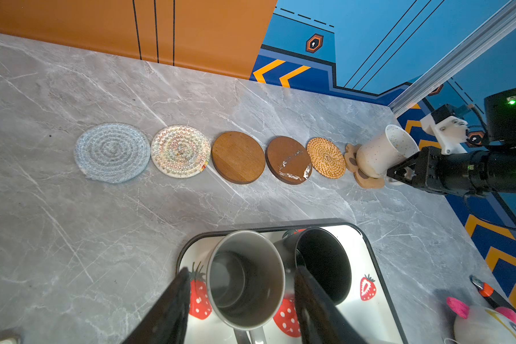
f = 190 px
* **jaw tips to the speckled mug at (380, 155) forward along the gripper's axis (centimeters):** 32.2
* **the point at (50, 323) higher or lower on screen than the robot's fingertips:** lower
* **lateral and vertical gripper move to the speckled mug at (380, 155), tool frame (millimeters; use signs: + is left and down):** -303, 76
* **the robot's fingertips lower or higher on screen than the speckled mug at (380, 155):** lower
